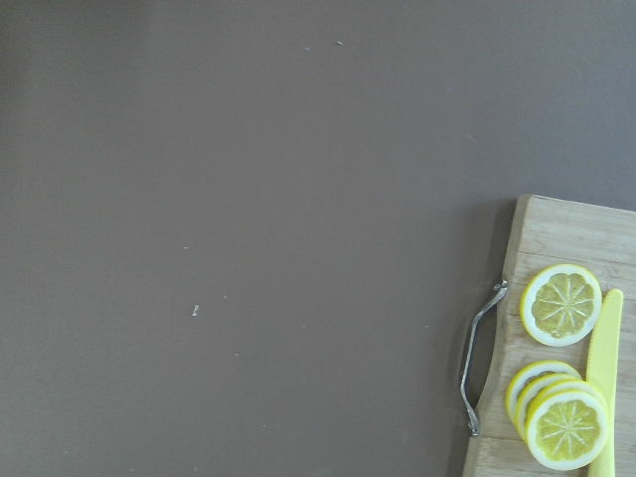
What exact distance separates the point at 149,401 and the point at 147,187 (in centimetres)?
14.8

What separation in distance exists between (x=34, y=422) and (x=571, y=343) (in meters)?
0.38

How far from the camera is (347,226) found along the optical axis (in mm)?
322

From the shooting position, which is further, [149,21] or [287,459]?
[287,459]

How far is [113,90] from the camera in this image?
0.30 meters

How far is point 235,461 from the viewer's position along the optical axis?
32.9 centimetres

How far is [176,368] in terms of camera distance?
1.052 feet

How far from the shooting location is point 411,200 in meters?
0.32

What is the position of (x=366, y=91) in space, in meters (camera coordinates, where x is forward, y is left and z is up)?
(0.315, -0.033, 0.102)

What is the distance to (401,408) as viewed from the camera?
33.6 centimetres

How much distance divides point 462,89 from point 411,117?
41 mm

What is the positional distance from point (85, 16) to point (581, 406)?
1.382ft

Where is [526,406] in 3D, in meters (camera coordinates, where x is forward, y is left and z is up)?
(0.320, -0.144, -0.115)

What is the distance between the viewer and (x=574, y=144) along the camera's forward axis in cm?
33.2

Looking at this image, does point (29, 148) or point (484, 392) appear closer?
point (29, 148)

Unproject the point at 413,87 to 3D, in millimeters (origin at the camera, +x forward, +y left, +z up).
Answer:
(318, -66, 105)

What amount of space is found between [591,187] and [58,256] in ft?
1.24

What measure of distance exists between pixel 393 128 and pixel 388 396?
0.624ft

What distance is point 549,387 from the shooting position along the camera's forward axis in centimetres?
31.9

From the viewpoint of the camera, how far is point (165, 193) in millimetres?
310

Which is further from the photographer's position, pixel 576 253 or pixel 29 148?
pixel 576 253
